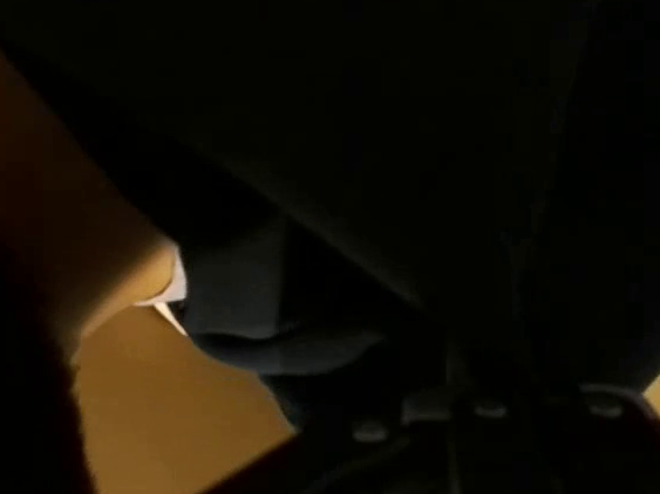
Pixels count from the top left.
depth reading for pixel (191, 303) (cm): 30.6
pixel (232, 245) z distance from camera (cm): 28.5
depth of pixel (211, 55) (cm): 16.8
